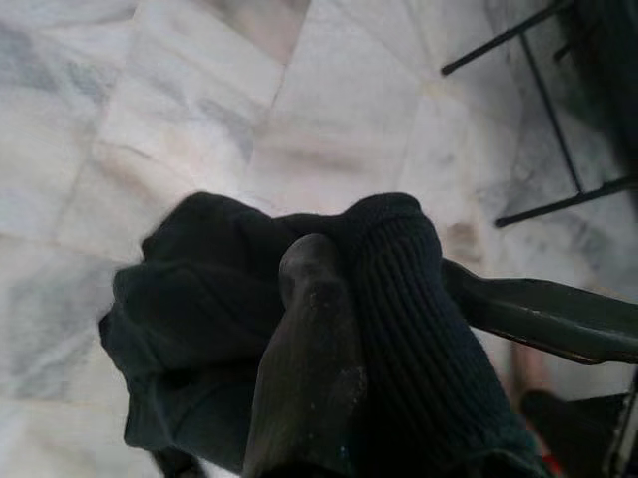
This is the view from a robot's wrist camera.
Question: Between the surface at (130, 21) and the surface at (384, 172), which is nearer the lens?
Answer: the surface at (130, 21)

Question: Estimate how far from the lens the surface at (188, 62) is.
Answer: 77.0 centimetres

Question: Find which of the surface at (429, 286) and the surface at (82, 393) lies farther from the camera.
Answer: the surface at (82, 393)

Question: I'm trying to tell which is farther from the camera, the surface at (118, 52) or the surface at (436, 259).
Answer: the surface at (118, 52)

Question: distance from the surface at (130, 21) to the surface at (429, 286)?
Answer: 87.5 centimetres

